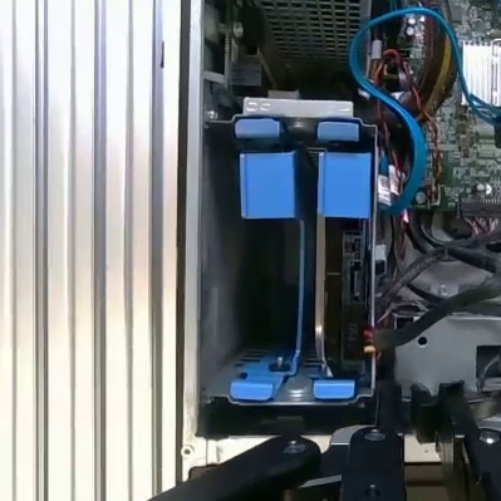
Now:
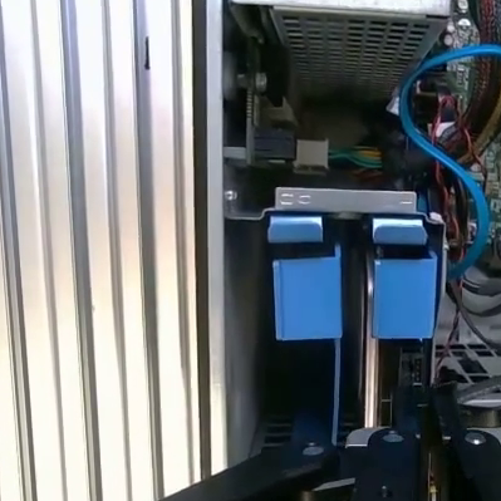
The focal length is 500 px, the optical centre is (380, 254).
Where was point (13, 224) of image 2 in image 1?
[45, 192]
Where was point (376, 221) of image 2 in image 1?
[320, 123]
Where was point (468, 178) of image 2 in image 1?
[406, 113]
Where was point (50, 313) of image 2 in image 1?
[71, 269]
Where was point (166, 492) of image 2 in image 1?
[163, 438]
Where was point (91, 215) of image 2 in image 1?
[110, 184]
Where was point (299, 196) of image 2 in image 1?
[261, 104]
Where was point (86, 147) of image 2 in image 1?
[109, 128]
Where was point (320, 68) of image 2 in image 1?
[292, 36]
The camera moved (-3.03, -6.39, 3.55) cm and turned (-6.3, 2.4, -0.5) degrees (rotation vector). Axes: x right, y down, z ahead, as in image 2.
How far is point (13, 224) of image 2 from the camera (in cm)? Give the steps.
Same point in image 1: (45, 192)
Lens distortion: too large to triangulate
Depth by eye ≈ 28.8 cm
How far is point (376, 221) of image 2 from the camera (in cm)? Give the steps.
Same point in image 1: (320, 123)
Lens distortion: small
Corrected for the turn = (320, 123) rotated by (6.3, -2.4, 0.5) degrees = (297, 61)
Parallax in y = 61 − 221 = -160 px
Pixels from centre = 61 − 254 = -193 px
Depth = (focal length × move down − pixels from centre × move ahead) / parallax = (500 × (-6.39) − (-193) × 3.55) / (-160) = (-3195 − (-685.15)) / (-160) = -2509.85 / (-160) = 15.7 cm
